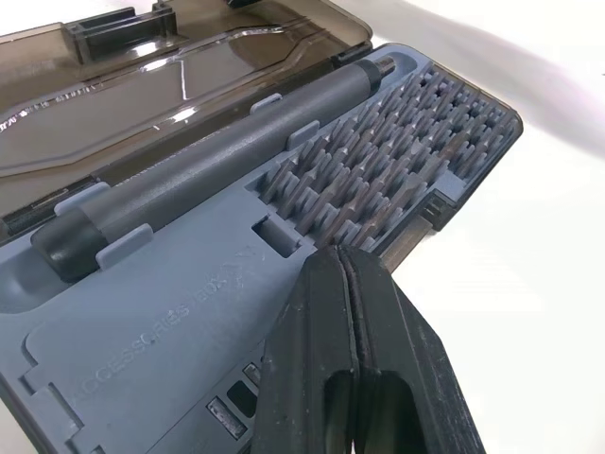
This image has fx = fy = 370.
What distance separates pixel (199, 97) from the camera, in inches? ~6.5 inches
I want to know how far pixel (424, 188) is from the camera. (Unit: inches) ~5.8 inches
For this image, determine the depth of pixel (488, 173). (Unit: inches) ~6.5 inches
